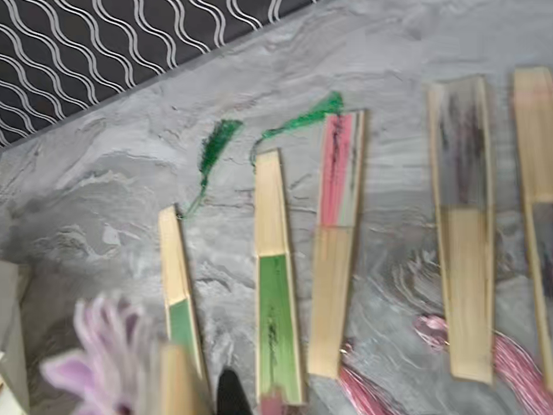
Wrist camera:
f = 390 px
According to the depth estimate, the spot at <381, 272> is 12.7 inches from the camera.
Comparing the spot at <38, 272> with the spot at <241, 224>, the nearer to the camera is the spot at <241, 224>.
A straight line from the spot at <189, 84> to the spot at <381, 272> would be 13.7 inches long.
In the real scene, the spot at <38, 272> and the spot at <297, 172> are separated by 14.4 inches, point to point.
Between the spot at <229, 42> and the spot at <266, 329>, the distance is 15.4 inches.
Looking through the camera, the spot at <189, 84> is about 20.6 inches away.
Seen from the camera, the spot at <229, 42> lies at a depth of 21.9 inches.
